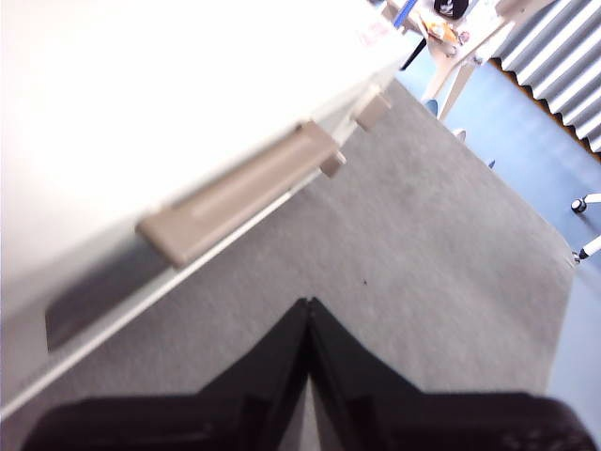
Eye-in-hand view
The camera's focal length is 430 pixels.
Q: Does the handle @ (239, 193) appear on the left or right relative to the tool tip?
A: left
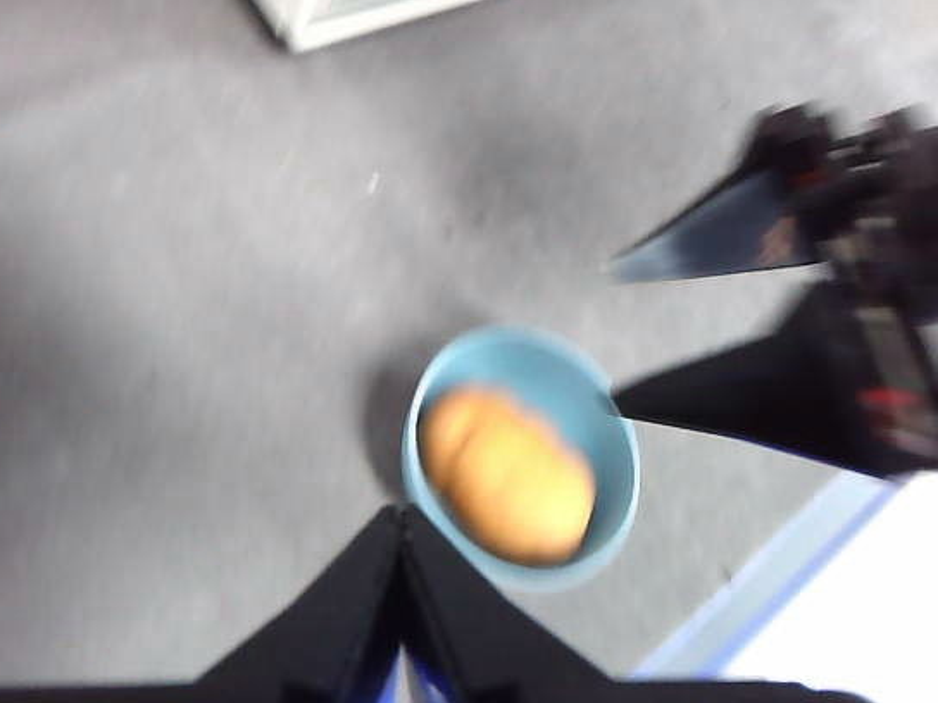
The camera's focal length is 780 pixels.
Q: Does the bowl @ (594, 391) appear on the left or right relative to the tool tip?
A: right
